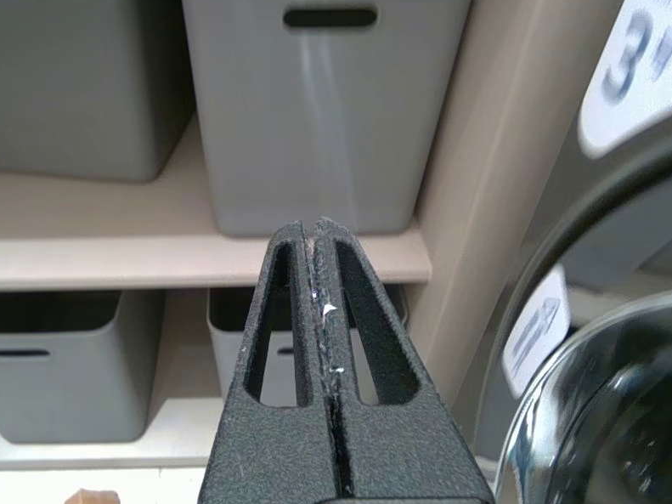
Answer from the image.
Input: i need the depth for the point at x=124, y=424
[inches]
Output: 32.0 inches
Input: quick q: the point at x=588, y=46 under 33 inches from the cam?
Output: yes
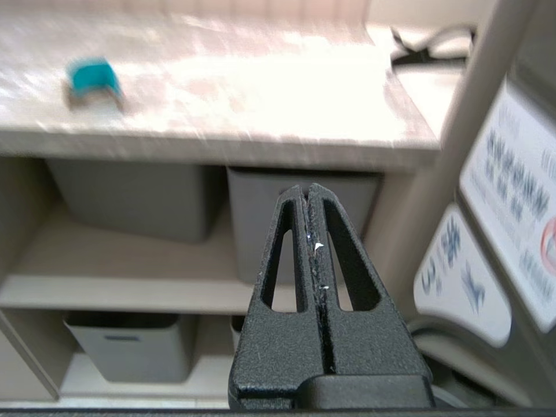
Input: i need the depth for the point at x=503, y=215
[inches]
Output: 11.9 inches
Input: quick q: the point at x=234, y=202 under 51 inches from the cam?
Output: yes
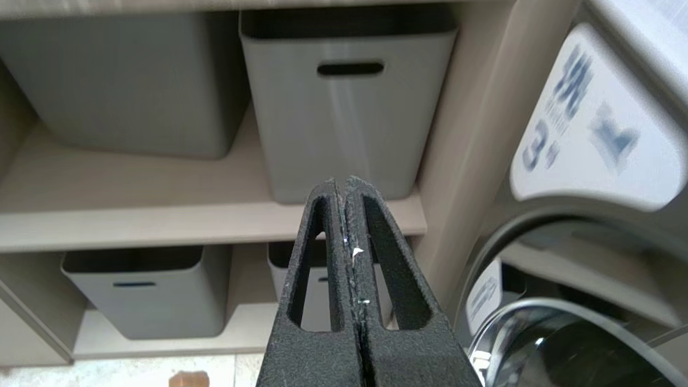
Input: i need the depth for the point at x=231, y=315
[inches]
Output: 40.5 inches
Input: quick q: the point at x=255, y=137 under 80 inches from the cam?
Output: yes
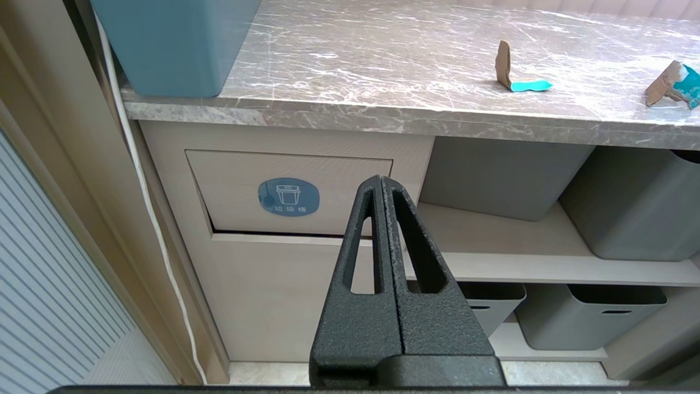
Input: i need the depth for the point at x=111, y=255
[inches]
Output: 22.2 inches
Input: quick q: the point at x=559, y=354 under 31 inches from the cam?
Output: no
